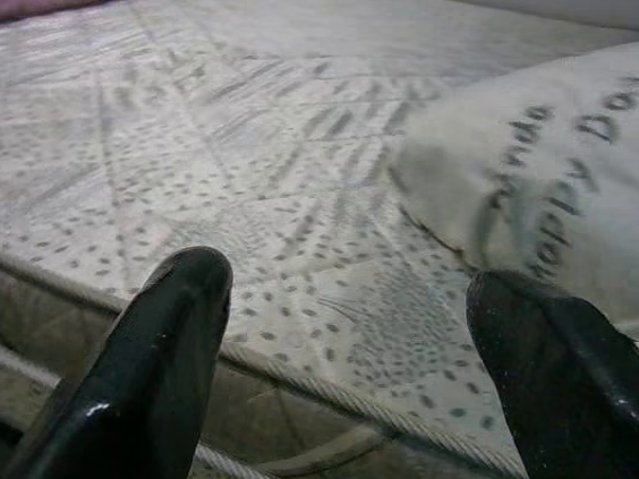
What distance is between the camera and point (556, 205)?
26.8cm

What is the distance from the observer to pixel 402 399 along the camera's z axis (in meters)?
0.26

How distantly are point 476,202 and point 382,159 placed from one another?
0.19 meters

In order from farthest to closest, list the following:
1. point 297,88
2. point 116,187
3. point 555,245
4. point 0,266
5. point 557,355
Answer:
point 297,88 → point 116,187 → point 0,266 → point 555,245 → point 557,355

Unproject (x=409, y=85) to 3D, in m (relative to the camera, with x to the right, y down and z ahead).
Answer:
(0.132, -0.227, 0.684)

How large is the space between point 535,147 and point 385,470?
21.0 centimetres

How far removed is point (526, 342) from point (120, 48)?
77.2 centimetres

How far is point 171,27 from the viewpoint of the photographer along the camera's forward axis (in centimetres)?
81.2

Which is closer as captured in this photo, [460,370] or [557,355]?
[557,355]

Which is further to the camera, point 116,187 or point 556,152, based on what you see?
point 116,187

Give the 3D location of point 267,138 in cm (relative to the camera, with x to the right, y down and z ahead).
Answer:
(-5.5, -10.8, 49.9)

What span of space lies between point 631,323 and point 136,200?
354 millimetres

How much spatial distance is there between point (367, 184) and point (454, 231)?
0.406ft

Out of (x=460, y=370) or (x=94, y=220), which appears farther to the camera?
(x=94, y=220)

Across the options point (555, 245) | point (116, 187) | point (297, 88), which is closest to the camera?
point (555, 245)

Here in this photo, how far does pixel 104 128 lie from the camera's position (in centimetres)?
48.8

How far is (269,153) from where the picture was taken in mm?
471

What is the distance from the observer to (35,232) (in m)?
0.34

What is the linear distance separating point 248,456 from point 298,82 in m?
0.52

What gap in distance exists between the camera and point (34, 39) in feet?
2.32

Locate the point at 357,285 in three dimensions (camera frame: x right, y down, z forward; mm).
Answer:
(27, 33, 325)

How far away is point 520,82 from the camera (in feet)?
1.07

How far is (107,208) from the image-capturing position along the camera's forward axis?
14.68 inches
